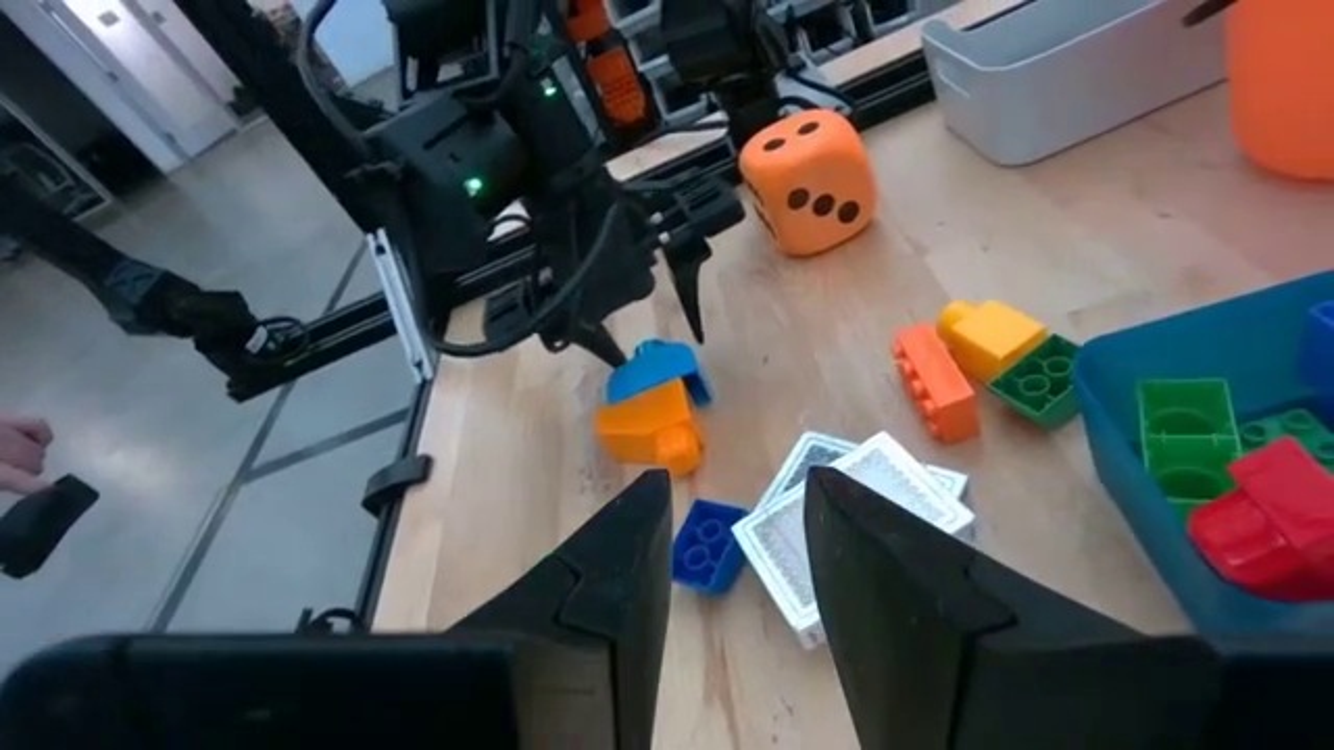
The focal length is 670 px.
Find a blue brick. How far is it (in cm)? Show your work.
Pixel: (705, 551)
Edge pixels: (698, 591), (720, 504)
Apparent size = sqrt((720 - 698)^2 + (591 - 504)^2) = 90 px
True size ≈ 4.7 cm
Depth = focal length * true size / apparent size = 670 * 4.7 / 90 = 35.0 cm
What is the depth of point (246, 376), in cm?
72.8
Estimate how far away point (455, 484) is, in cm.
50.0
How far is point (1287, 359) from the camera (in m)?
0.286
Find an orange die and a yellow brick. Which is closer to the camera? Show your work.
Orange die: at (807, 176), depth ≈ 47.3 cm
Yellow brick: at (993, 334), depth ≈ 35.5 cm
Compare the depths: 35.5 < 47.3
Closer: yellow brick
